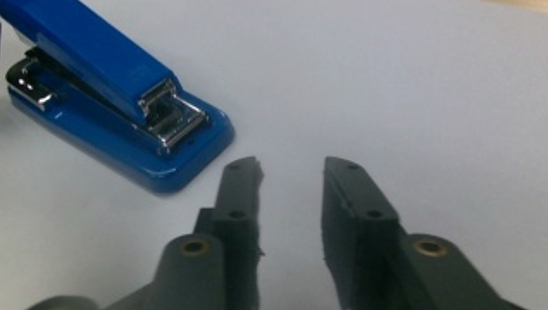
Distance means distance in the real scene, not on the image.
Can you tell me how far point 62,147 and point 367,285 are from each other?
16.5 cm

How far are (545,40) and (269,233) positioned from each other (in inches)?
7.75

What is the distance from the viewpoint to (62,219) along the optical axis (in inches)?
5.95

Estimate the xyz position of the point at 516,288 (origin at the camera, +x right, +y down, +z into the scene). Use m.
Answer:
(0.080, 0.044, 0.125)

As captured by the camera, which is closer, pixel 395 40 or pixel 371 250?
pixel 371 250

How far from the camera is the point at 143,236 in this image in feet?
0.473

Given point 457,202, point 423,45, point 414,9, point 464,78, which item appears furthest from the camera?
point 414,9

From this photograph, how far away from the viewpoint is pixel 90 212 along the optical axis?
153 mm

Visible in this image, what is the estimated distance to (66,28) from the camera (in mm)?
158

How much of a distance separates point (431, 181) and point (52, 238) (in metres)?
0.156

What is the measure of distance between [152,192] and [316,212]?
0.070 m

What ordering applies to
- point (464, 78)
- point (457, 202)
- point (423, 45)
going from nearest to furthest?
point (457, 202)
point (464, 78)
point (423, 45)

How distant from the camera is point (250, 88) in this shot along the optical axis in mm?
203

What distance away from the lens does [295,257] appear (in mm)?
136

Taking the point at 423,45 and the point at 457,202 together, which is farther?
the point at 423,45

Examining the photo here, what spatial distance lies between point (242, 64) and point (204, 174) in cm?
8.3

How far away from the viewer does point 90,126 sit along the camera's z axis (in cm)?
17.4

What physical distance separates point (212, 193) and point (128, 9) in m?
0.190

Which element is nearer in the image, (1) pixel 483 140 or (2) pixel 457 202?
(2) pixel 457 202

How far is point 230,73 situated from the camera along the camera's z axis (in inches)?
8.43

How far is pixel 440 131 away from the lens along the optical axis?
0.175m

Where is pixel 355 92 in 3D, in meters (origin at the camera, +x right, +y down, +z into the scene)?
(0.042, -0.033, 0.197)

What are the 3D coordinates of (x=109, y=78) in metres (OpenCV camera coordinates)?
(-0.067, -0.031, 0.151)
